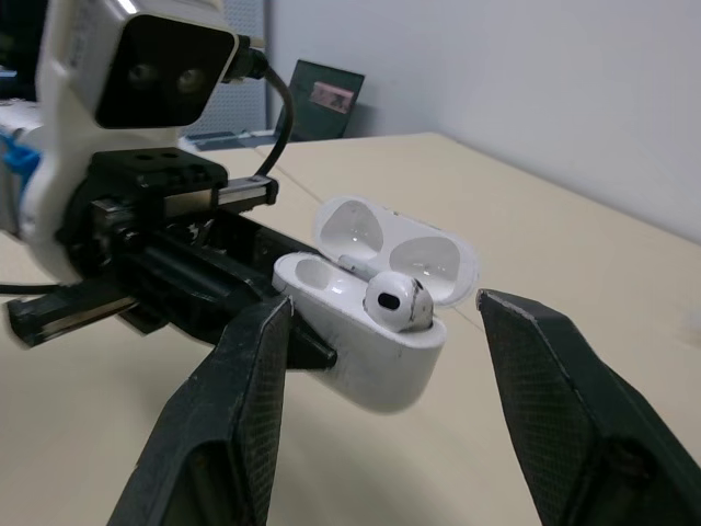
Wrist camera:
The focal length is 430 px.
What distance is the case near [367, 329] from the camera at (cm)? 9.9
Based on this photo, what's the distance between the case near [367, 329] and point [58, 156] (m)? 0.115
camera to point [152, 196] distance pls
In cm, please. 13.0
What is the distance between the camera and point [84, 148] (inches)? 5.4
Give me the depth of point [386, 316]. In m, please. 0.099
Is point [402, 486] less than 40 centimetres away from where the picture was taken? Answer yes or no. yes
